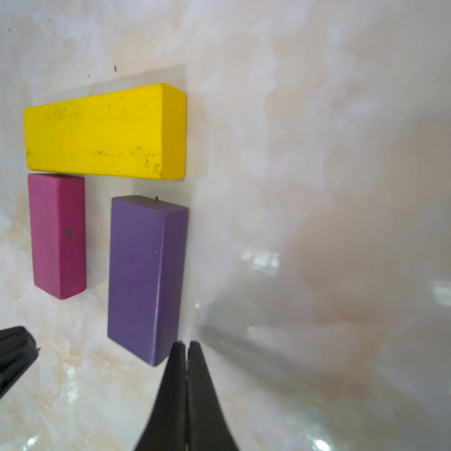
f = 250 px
how wide is the pink block at column 54, row 190, more than 1.6 cm? Yes
How long is the pink block at column 54, row 190 in reality? Approximately 6.0 cm
